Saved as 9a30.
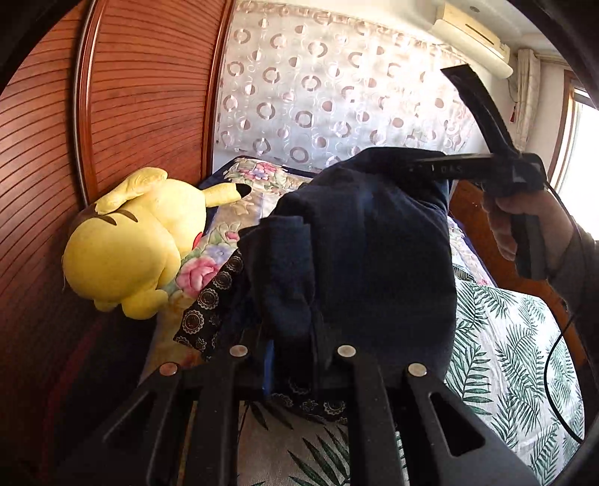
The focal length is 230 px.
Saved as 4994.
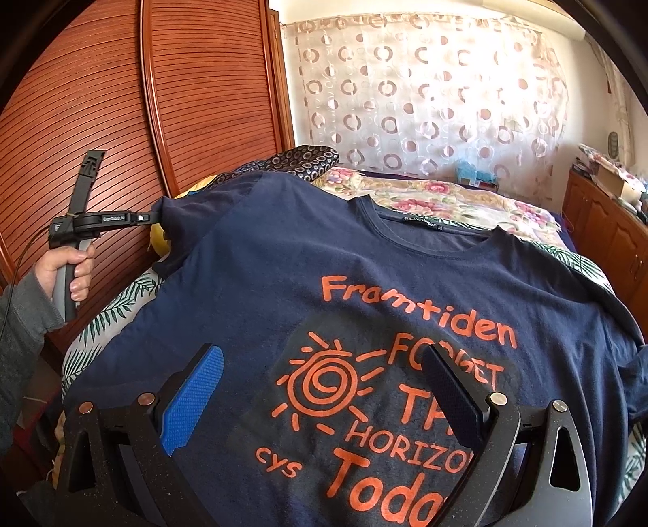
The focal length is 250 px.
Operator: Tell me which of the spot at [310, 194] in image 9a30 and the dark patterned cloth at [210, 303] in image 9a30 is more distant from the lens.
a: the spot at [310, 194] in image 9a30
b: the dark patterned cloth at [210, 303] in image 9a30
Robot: a: the spot at [310, 194] in image 9a30
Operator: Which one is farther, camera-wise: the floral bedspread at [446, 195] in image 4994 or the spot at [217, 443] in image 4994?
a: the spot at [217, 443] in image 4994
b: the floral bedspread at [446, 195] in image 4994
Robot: b: the floral bedspread at [446, 195] in image 4994
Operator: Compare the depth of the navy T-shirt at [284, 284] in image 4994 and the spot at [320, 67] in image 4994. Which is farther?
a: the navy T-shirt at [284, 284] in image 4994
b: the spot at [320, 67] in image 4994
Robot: b: the spot at [320, 67] in image 4994
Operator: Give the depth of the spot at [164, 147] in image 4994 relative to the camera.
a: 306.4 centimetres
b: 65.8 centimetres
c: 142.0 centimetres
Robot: b: 65.8 centimetres
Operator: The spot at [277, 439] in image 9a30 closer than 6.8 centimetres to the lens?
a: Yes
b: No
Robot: b: No
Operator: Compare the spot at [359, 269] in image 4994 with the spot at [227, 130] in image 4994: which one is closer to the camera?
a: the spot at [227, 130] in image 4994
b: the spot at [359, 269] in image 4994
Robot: b: the spot at [359, 269] in image 4994
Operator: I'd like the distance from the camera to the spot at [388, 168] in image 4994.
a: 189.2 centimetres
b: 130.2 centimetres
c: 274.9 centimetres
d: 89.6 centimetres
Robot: a: 189.2 centimetres
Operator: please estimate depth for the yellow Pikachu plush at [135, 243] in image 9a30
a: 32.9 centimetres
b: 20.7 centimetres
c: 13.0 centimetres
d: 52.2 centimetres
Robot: a: 32.9 centimetres
